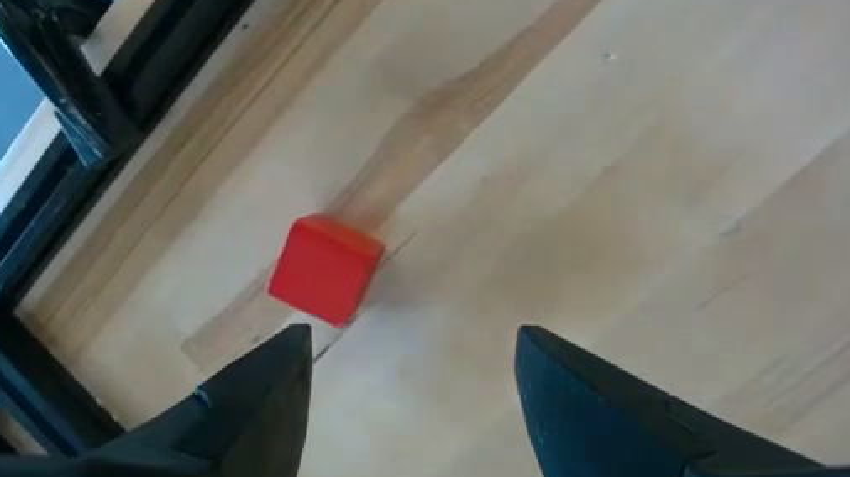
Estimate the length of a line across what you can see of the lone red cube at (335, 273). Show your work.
Actual span ~ 3.3 cm
Edge pixels: (282, 248), (367, 288)
Span in the image = sqrt((367 - 282)**2 + (288 - 248)**2) = 94 px
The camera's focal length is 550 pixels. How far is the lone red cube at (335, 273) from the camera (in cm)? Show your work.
Depth = focal length * actual span / span in the image = 550 * 3.3 / 94 = 19.3 cm
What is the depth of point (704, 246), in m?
0.19
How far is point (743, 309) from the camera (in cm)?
19.1
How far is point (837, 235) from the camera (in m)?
0.18
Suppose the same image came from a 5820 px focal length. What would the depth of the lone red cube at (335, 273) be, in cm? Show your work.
Depth = focal length * actual span / span in the image = 5820 * 3.3 / 94 = 204.3 cm
